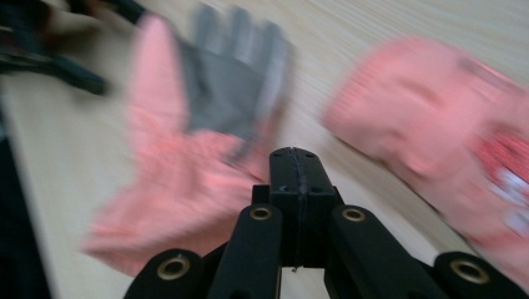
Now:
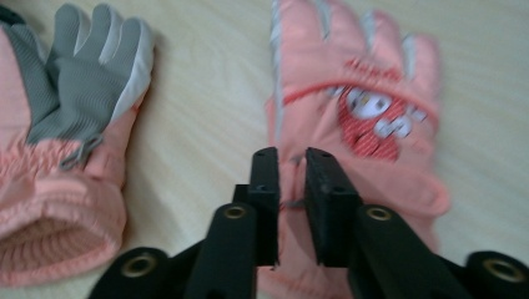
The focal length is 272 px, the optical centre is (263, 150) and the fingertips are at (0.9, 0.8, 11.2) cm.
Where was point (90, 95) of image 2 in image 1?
[240, 90]
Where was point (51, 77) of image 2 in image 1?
[194, 71]
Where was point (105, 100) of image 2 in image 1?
[253, 97]
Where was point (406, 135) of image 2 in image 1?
out of view
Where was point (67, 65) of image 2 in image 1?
[212, 60]
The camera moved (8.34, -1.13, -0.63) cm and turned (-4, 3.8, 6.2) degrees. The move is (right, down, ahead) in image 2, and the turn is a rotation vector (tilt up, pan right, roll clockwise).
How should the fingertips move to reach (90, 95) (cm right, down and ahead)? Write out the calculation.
Match in image 1: (240, 90)
Lens distortion: small
Without the rotation = (240, 90) rotated by (4, -3.8, -6.2) degrees = (214, 73)
Parallax in x = 214 - 90 = 124 px
Pixels from centre = 214 - 263 = -49 px
Depth = (focal length * move right - pixels from centre * move ahead) / parallax = (272 * 8.34 - (-49) * (-0.63)) / 124 = (2268.48 - 30.87) / 124 = 2237.61 / 124 = 18.0 cm
Right of the camera = (x - centre x) * depth / focal length = (90 - 263) * 18.0 / 272 = -11.4 cm
Down from the camera = (y - centre y) * depth / focal length = (95 - 150) * 18.0 / 272 = -3.6 cm
From the fingertips = (right, down, depth) - fingertips = (-11.4, -3.6, 18.0) - (0.9, 0.8, 11.2) = (-12.3, -4.4, 6.8) cm
Between the fingers? no
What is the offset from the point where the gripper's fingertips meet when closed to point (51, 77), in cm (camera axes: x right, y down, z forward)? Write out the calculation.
Match in image 1: (194, 71)
Lens distortion: small
Without the rotation = (194, 71) rotated by (4, -3.8, -6.2) degrees = (163, 57)
Parallax in x = 163 - 51 = 112 px
Pixels from centre = 163 - 263 = -100 px
Depth = (focal length * move right - pixels from centre * move ahead) / parallax = (272 * 8.34 - (-100) * (-0.63)) / 112 = (2268.48 - 63) / 112 = 2205.48 / 112 = 19.7 cm
Right of the camera = (x - centre x) * depth / focal length = (51 - 263) * 19.7 / 272 = -15.4 cm
Down from the camera = (y - centre y) * depth / focal length = (77 - 150) * 19.7 / 272 = -5.3 cm
From the fingertips = (right, down, depth) - fingertips = (-15.4, -5.3, 19.7) - (0.9, 0.8, 11.2) = (-16.3, -6.1, 8.5) cm
Between the fingers? no
